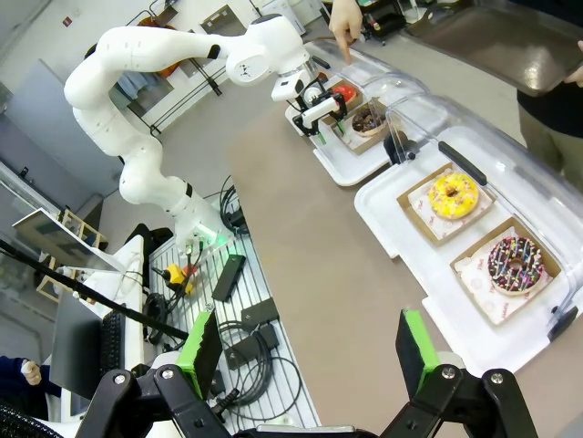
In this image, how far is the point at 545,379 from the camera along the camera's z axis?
335mm

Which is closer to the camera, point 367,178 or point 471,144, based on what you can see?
point 471,144

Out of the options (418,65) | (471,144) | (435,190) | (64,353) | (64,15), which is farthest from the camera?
(64,15)

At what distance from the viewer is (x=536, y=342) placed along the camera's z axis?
0.362 metres

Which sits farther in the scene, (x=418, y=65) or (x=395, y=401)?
(x=418, y=65)

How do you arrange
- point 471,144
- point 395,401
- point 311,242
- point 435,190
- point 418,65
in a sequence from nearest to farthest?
point 471,144 < point 395,401 < point 435,190 < point 311,242 < point 418,65

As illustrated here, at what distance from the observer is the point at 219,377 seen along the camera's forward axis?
79.6 cm

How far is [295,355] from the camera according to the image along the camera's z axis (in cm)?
57.8

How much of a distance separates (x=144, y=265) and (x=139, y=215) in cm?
231.8

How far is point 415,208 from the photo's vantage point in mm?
608

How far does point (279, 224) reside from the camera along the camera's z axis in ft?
2.570

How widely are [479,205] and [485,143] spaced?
16.7 centimetres

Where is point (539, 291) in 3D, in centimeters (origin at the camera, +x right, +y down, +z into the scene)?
(36.5, 9.6, 38.9)

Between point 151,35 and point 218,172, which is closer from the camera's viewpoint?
point 151,35

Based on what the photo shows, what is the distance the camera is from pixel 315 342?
0.573 m

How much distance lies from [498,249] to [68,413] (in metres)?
1.468

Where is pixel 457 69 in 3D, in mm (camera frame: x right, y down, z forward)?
(1178, -1114, 1987)

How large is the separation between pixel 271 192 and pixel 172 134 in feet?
10.808

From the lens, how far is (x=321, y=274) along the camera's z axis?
0.648m

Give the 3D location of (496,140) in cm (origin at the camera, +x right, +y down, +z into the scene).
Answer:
(29.1, -12.2, 40.3)

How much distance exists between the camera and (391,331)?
20.26 inches

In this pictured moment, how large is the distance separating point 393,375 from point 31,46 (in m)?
4.608

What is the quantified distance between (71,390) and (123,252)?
2.154 feet
